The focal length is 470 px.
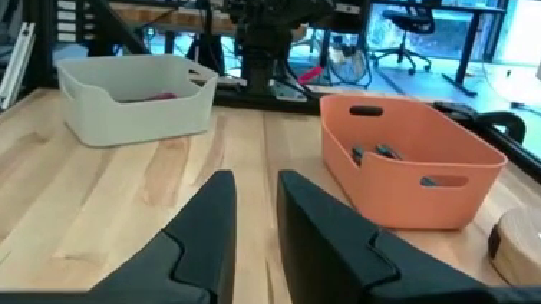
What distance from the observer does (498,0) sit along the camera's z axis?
4407mm

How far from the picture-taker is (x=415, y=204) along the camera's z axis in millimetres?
461

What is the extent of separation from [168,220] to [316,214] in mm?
375

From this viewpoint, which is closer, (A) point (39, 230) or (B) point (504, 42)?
(A) point (39, 230)

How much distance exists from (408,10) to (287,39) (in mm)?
3939

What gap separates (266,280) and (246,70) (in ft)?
1.49

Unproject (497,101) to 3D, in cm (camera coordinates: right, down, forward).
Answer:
(185.5, -42.9, 402.3)

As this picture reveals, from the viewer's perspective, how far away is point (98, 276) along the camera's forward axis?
0.35 metres

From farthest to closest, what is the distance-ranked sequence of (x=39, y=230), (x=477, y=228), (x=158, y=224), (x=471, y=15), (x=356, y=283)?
(x=471, y=15), (x=477, y=228), (x=158, y=224), (x=39, y=230), (x=356, y=283)

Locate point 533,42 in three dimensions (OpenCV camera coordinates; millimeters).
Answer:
(2483, -1053, 4622)

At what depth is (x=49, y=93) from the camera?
72.0 centimetres

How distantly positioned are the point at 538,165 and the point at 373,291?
2.245 feet

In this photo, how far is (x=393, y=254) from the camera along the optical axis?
0.07m

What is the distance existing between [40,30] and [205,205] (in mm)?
731

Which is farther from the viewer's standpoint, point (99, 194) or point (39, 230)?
point (99, 194)

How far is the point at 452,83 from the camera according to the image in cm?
435.7

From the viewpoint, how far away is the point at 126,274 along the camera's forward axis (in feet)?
0.20

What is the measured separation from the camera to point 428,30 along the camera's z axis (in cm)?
442.5

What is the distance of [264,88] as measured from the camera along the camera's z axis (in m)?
0.78

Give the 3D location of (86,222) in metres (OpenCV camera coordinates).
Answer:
(-0.167, 0.064, 0.415)

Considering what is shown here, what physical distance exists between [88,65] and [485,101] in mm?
3912

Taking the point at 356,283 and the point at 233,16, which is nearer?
the point at 356,283

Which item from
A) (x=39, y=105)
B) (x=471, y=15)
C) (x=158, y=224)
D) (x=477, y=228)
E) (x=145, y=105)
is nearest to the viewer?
(x=158, y=224)
